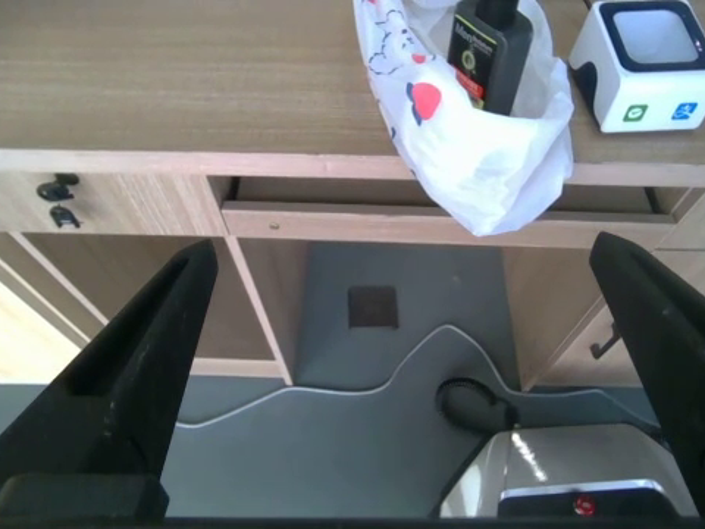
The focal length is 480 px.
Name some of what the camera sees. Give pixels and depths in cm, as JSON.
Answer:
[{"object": "bag", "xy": [475, 132], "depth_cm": 32.0}, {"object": "scanner", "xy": [648, 62], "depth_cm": 41.3}]

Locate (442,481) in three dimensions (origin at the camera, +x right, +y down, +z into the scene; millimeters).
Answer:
(171, 411, 914)

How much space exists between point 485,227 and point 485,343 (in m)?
0.740

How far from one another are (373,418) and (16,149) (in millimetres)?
756

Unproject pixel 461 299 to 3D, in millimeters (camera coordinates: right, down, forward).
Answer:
(251, 81, 1119)

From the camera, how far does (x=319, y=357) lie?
1047 mm

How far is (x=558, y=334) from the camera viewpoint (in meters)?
0.797

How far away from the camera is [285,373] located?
0.953 meters

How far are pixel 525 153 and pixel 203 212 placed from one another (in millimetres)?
338

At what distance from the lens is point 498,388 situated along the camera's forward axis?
1.000 meters

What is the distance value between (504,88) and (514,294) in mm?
724

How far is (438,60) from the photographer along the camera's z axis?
1.144ft

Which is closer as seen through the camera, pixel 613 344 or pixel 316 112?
pixel 316 112

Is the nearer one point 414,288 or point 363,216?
point 363,216

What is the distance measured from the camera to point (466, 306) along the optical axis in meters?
1.108

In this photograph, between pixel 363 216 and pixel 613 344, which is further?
pixel 613 344

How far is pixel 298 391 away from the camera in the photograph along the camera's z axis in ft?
3.304

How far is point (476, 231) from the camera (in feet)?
1.219
